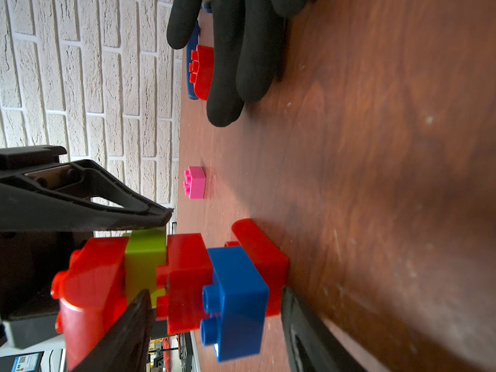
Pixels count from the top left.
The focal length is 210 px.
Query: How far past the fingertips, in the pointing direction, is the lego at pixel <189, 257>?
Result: 1.1 centimeters
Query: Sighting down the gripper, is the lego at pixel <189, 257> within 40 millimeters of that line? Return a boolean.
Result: true
